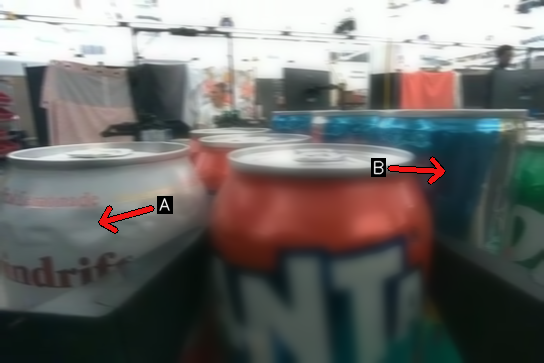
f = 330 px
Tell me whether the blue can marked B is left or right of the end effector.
right
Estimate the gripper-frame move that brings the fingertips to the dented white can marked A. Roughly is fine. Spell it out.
left by six centimetres, then up by two centimetres, then back by two centimetres
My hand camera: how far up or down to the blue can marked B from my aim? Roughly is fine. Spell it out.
up by two centimetres
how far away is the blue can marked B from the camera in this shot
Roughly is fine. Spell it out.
eleven centimetres
